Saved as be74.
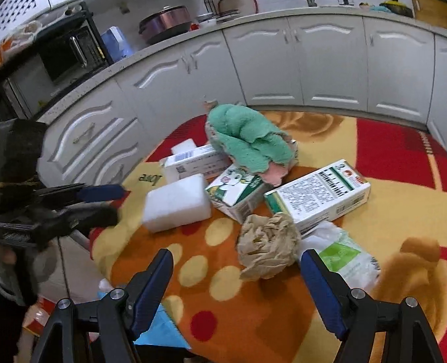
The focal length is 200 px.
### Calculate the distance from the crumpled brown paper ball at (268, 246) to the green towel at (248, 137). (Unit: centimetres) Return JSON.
{"answer_cm": 12.4}

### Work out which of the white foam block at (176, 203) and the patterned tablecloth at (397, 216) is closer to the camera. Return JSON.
{"answer": "patterned tablecloth"}

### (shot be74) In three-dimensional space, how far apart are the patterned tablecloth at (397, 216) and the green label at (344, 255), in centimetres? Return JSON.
{"answer_cm": 9.1}

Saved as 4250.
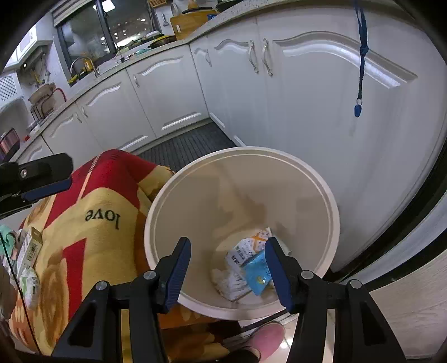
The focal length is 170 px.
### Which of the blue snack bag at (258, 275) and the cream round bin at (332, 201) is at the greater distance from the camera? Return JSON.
{"answer": "blue snack bag"}

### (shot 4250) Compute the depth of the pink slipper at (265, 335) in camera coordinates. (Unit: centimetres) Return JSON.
{"answer_cm": 38.9}

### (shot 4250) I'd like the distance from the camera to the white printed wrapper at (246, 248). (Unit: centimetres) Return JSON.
{"answer_cm": 39.4}

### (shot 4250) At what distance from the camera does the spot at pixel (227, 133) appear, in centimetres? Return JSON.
{"answer_cm": 105.2}

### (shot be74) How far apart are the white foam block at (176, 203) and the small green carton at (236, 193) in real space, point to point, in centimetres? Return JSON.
{"answer_cm": 7.7}

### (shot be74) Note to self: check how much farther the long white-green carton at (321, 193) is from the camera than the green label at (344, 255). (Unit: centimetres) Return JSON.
{"answer_cm": 4.4}

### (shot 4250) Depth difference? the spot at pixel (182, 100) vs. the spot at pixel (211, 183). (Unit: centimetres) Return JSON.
{"answer_cm": 81.0}

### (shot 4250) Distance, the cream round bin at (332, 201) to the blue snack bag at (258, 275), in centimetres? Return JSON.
{"answer_cm": 22.7}

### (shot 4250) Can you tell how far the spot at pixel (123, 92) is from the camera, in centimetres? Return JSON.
{"answer_cm": 89.8}

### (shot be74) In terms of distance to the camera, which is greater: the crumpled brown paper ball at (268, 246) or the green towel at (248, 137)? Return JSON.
{"answer": "green towel"}

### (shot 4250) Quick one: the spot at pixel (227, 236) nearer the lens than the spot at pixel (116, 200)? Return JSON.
{"answer": false}

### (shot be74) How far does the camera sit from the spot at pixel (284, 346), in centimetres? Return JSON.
{"answer_cm": 11.8}

